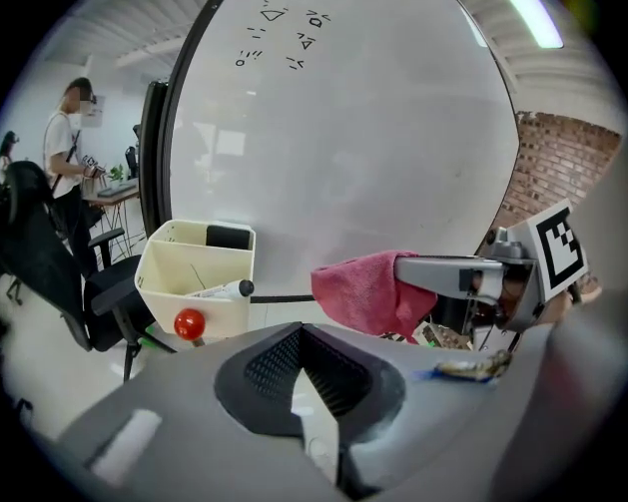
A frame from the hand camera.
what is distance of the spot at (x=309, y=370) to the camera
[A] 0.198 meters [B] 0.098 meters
B

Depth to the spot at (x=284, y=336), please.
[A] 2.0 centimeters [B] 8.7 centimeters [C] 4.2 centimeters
B

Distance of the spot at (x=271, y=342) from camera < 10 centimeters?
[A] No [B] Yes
B

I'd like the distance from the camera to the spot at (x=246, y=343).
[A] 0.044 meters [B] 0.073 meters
B

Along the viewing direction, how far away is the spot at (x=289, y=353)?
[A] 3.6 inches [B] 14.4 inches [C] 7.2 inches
A

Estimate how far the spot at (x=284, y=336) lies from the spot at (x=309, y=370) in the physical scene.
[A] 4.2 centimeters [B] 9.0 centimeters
A

